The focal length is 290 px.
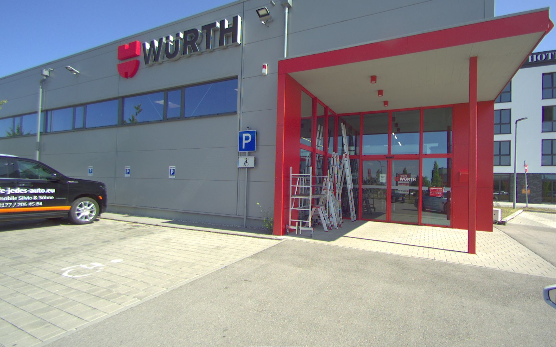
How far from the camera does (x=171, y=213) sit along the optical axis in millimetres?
9912

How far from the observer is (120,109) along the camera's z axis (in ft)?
37.7

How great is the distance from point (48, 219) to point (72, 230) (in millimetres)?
2530

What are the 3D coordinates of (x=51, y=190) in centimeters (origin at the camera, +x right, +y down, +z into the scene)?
(-647, 40, 806)

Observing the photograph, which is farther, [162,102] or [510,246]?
[162,102]

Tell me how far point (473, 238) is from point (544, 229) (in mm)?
4287

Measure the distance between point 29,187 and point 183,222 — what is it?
4032mm

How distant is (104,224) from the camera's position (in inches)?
336

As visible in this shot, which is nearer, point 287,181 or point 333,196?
point 287,181

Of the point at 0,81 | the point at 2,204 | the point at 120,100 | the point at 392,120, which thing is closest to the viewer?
the point at 2,204

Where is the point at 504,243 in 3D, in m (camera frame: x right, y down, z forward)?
(5.33, 1.56, 6.79)

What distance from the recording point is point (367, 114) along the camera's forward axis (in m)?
11.4

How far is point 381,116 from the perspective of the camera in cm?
1188

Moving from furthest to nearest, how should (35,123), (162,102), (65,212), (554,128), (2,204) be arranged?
(554,128) → (35,123) → (162,102) → (65,212) → (2,204)

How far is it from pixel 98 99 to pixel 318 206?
10429 millimetres

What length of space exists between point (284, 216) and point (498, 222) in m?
8.62

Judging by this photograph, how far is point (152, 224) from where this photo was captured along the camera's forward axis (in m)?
8.61

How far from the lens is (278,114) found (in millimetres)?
7231

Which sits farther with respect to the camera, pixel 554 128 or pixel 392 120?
pixel 554 128

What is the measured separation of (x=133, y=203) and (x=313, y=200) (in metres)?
6.68

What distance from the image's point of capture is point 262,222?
7.74 m

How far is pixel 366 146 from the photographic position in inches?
428

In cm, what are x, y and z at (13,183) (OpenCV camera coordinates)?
(-679, 20, 726)
